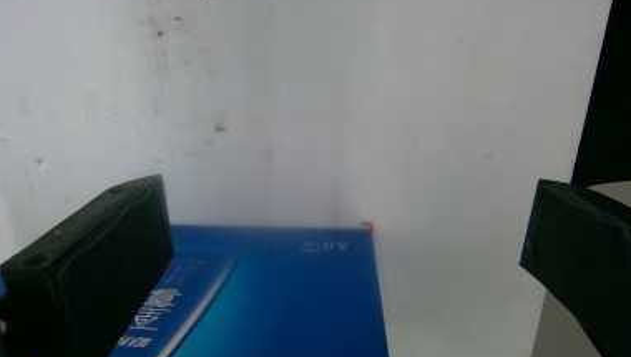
The carton seen at column 274, row 308 is how far from the camera in inches? 7.7 inches.
What distance is the surface at column 339, row 241 from the camera at in inches? 10.5 inches.
What's the distance to the surface at column 225, row 29 from the camera position in inches? 9.6 inches.
The surface at column 440, row 298 nearer to the lens than the surface at column 583, row 273? No.
distance the carton seen at column 274, row 308 and the surface at column 291, row 322
(Unit: inches) 0.6 inches.
Between the surface at column 291, row 322 and the surface at column 610, row 306, which is further from where the shot was taken? The surface at column 291, row 322.
How far does the camera sit from the surface at column 507, row 128 in inches? 10.0 inches.
What's the as-the-crow-flies distance from the surface at column 339, row 241 to the surface at column 610, row 306 in inches? 7.9 inches.
